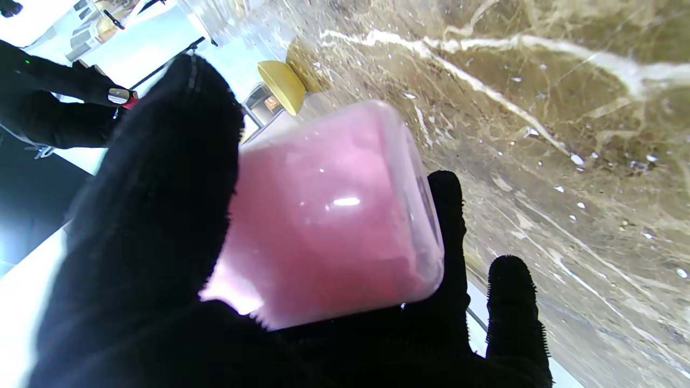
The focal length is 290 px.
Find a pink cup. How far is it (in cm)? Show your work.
Location: (329, 216)
Endpoints: (293, 128), (332, 318)
Apparent size = sqrt((332 - 293)^2 + (318 - 128)^2) = 194 px
Actual size ≈ 6.1 cm
Depth = focal length * actual size / apparent size = 290 * 6.1 / 194 = 9.1 cm
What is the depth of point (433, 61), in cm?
16.8
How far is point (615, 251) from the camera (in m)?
0.15
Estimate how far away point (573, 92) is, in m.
0.11
